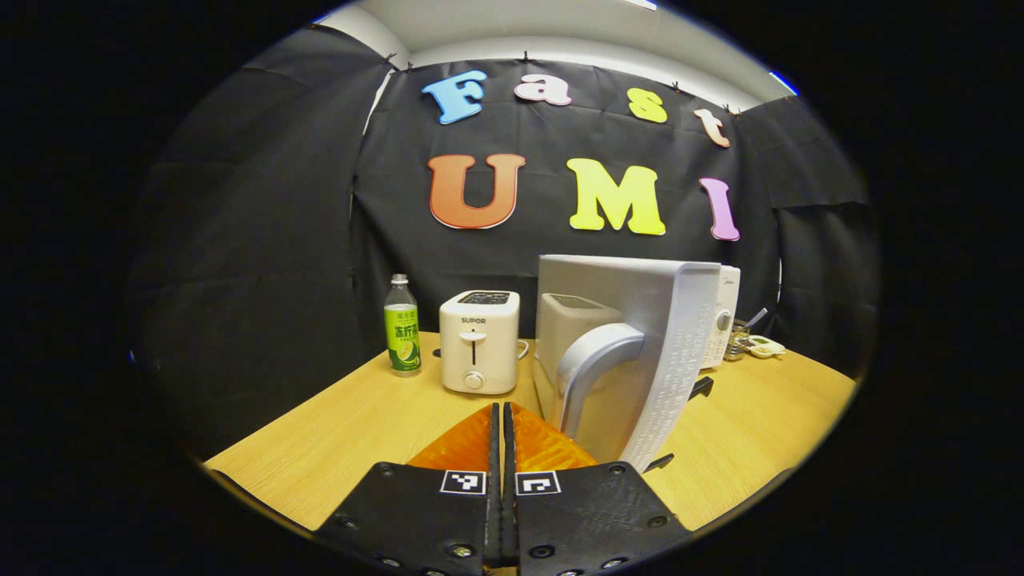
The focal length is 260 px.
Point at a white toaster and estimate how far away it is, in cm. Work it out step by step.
Pixel: (482, 310)
Opposite edges: (441, 342), (517, 342)
Apparent size = 517 − 441 = 76 px
True size ≈ 11.8 cm
Distance from the camera = focal length × true size ÷ apparent size = 260 × 11.8 ÷ 76 = 40.4 cm
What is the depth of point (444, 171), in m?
0.74
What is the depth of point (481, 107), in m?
0.71
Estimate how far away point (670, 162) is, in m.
0.72
